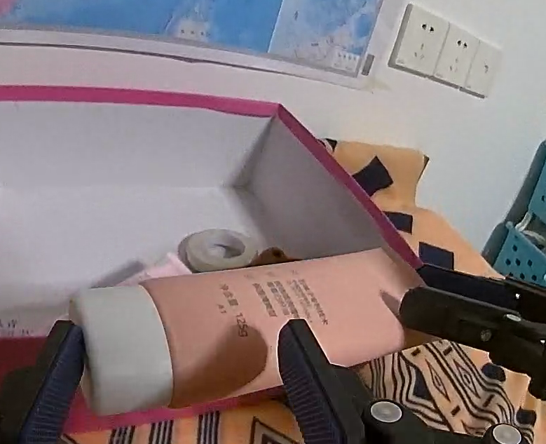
Input: How much is the distance from the point at (450, 142) to the point at (114, 438)? (in centimeters) Number only.
Output: 64.9
Input: What's the distance to the point at (114, 438) from the camera position? (in centimeters) Number only.
Output: 21.8
Input: Please tell me the depth of the point at (195, 421) as seen from the camera. (in centimeters) Number only.
Output: 24.8
Input: For this image, determine the depth of the point at (357, 144). (in centimeters) Number only.
Output: 54.4
Input: What's the straight distance from the point at (195, 421) over to the point at (357, 144)? (in centimeters) Number only.
Output: 40.2
Input: In three-dimensional space, how far apart are the point at (397, 155) and the point at (8, 315)? (in centimeters) Number only.
Output: 51.9
Input: Pick the farther one: the point at (450, 142) or the point at (165, 78).
Output: point at (450, 142)
